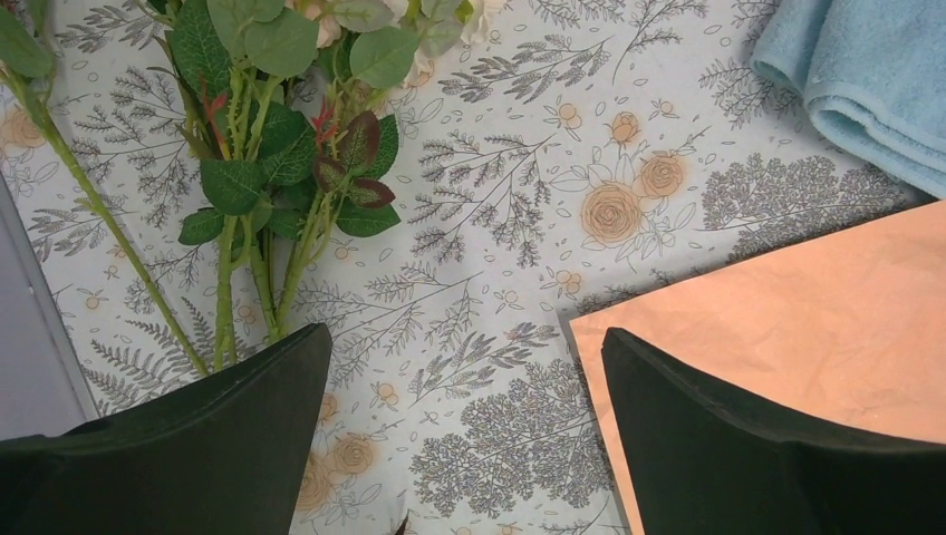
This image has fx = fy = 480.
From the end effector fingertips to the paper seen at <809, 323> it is twenty-eight centimetres.
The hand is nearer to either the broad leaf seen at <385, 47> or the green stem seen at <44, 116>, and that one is the broad leaf.
